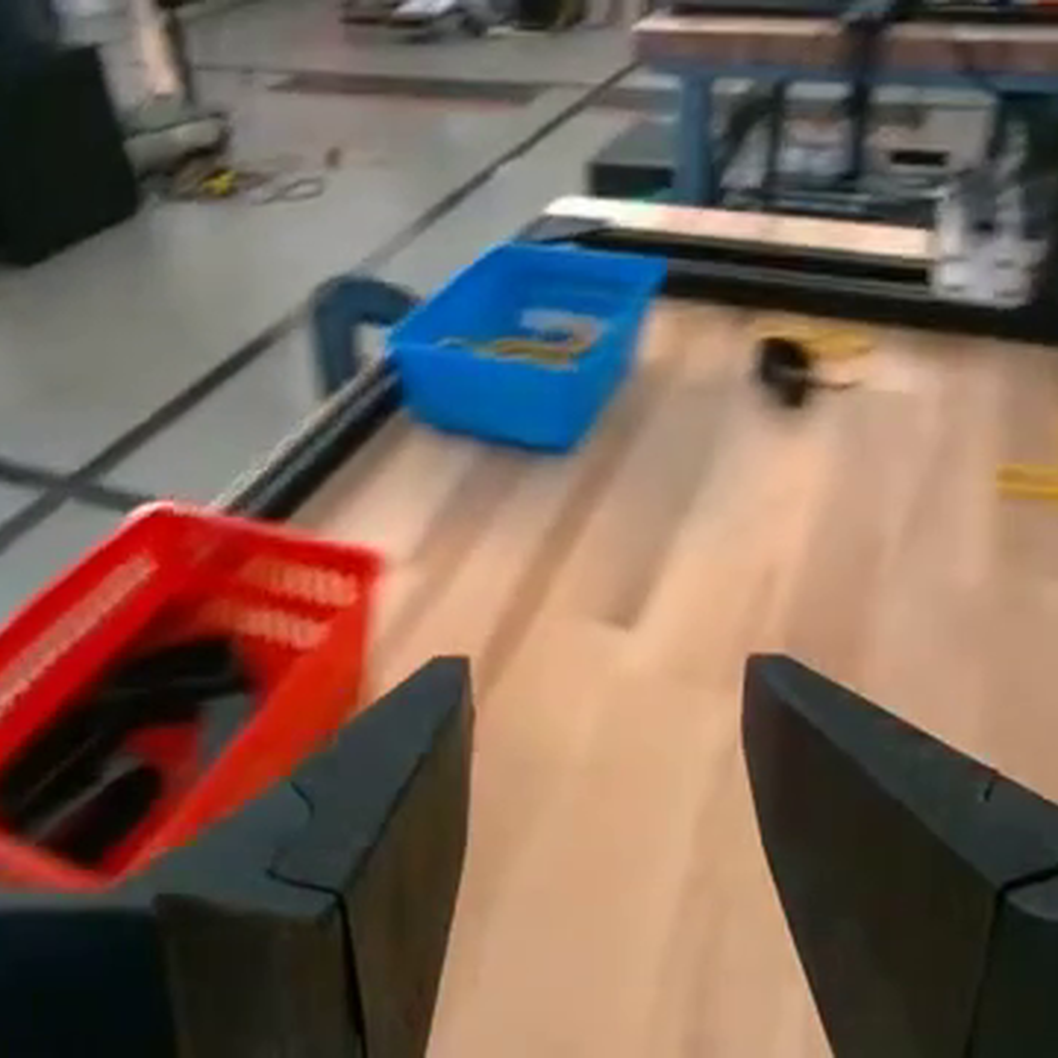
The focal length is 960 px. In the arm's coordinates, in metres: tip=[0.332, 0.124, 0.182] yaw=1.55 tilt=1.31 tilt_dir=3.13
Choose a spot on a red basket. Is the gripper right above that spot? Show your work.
Red basket: at (195, 574)
Going straight down, the gripper lands: below the picture
Offset right in the picture ≈ -0.157 m
Offset up in the picture ≈ 0.232 m
Picture right, in the arm's axes = (cos(yaw), sin(yaw)) = (cos(1.55), sin(1.55)) = (0.021, 1.000)
Picture up, in the arm's axes = (-sin(yaw), cos(yaw)) = (-1.000, 0.021)
Move = offset right × picture right + offset up × picture up = -0.157 × (0.021, 1.000) + 0.232 × (-1.000, 0.021) = (-0.235, -0.152) m
Target = tip + move = (0.332, 0.124) + (-0.235, -0.152) = (0.097, -0.028) m
Length of the move = √((-0.235)² + (-0.152)²) = 0.280 m
Lined up (within 0.02 m)? 0.280 ≥ 0.02, so no
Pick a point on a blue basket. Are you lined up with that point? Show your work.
Blue basket: at (498, 398)
Going straight down, the gripper lands: below the picture
Offset right in the picture ≈ -0.036 m
Offset up in the picture ≈ 0.364 m
Picture right, in the arm's axes = (cos(yaw), sin(yaw)) = (cos(1.55), sin(1.55)) = (0.021, 1.000)
Picture up, in the arm's axes = (-sin(yaw), cos(yaw)) = (-1.000, 0.021)
Move = offset right × picture right + offset up × picture up = -0.036 × (0.021, 1.000) + 0.364 × (-1.000, 0.021) = (-0.365, -0.028) m
Target = tip + move = (0.332, 0.124) + (-0.365, -0.028) = (-0.033, 0.096) m
Length of the move = √((-0.365)² + (-0.028)²) = 0.366 m
Lined up (within 0.02 m)? 0.366 ≥ 0.02, so no
